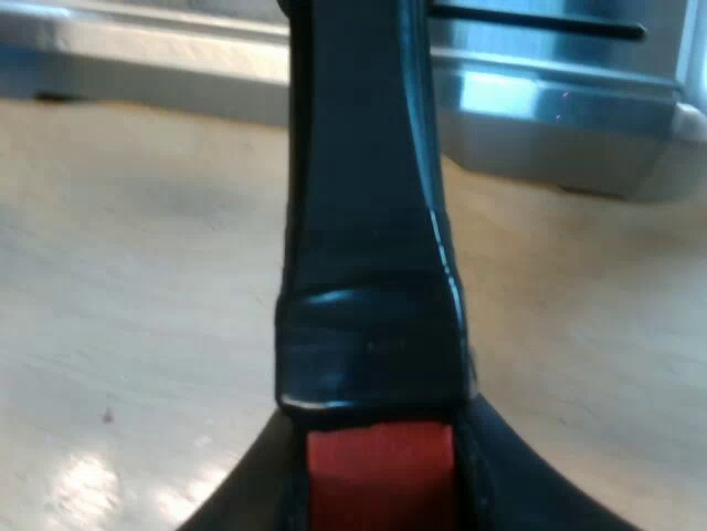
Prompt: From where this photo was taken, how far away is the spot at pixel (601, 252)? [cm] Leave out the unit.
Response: 24.9

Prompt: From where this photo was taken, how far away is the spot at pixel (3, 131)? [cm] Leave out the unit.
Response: 28.0

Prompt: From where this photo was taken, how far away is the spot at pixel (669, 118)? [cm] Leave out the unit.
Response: 19.7

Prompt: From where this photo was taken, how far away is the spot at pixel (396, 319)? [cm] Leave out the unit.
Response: 8.8

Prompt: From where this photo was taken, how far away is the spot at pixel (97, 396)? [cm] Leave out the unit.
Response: 26.1

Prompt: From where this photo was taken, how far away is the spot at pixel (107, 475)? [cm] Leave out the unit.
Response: 25.7

